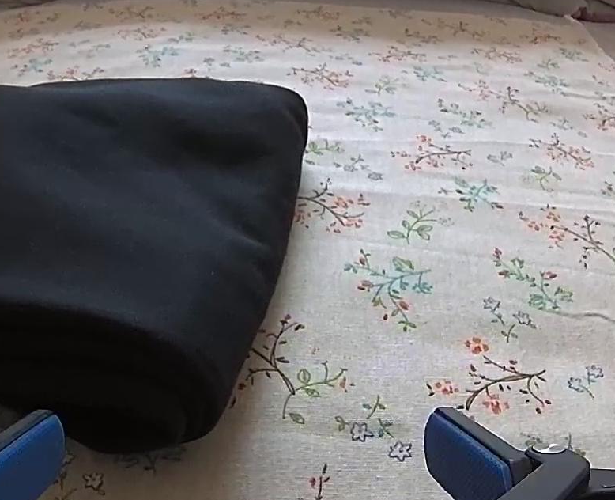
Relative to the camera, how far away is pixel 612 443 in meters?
0.228

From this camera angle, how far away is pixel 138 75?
49.5 centimetres

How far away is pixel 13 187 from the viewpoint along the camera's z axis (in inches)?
8.36

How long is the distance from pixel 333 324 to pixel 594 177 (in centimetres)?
25.7

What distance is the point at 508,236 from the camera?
13.34 inches

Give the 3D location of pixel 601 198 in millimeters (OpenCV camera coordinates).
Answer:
(207, -37, 379)

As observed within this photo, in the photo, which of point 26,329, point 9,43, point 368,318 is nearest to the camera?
point 26,329

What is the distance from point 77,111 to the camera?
0.261 m

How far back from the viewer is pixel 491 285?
0.304m

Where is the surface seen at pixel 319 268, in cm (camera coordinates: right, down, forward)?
(0.6, 1.0, 30.7)

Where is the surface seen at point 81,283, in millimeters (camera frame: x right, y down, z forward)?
(-77, 11, 190)

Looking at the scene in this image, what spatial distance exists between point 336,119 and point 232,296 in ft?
0.836

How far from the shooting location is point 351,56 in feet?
1.804

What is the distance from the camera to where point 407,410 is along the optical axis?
0.241m

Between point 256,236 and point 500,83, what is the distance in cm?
36.5

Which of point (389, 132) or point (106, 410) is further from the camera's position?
point (389, 132)

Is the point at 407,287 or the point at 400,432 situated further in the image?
the point at 407,287

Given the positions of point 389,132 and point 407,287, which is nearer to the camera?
point 407,287

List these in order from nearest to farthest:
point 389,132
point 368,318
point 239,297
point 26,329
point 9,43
point 26,329, point 239,297, point 368,318, point 389,132, point 9,43

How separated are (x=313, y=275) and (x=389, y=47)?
36.6 centimetres

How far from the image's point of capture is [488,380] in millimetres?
255

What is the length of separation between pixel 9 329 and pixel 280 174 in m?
0.163

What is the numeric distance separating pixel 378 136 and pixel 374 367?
0.217 metres
